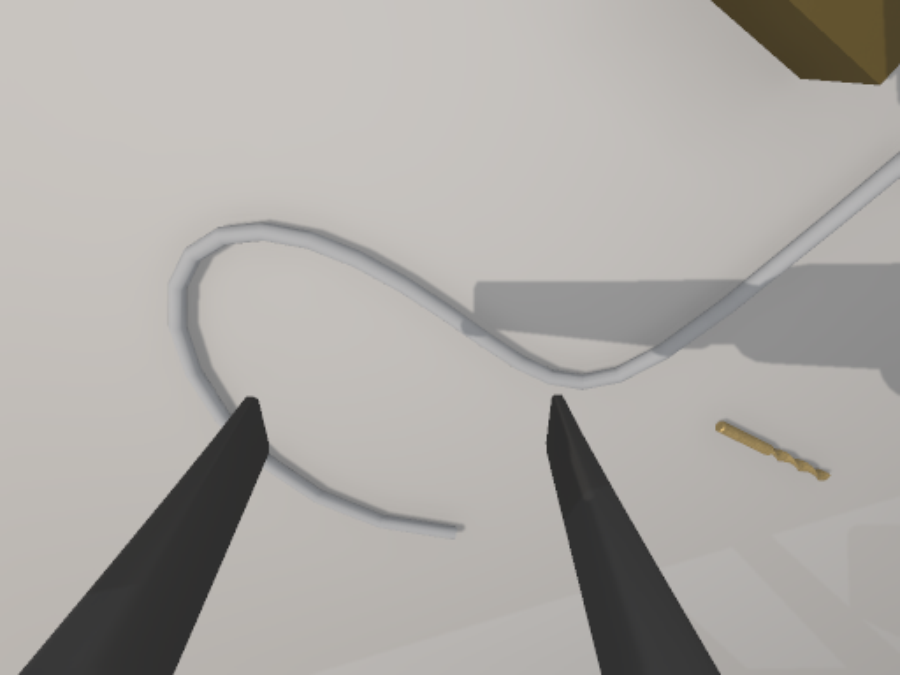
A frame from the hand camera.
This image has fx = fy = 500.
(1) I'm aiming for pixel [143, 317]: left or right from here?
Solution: left
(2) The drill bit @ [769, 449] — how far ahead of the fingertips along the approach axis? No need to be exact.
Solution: 7 centimeters
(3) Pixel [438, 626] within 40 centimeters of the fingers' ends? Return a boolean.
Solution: true
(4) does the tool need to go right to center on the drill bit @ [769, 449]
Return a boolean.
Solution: true
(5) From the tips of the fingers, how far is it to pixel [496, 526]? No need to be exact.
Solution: 15 centimeters
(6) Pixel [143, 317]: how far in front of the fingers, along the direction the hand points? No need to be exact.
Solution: 7 centimeters
